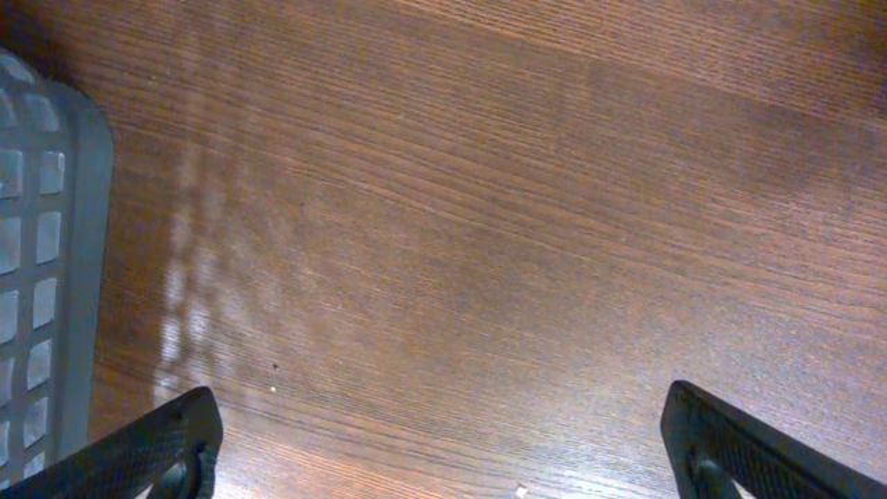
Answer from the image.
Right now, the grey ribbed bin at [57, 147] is 0.250 m from the gripper tips.
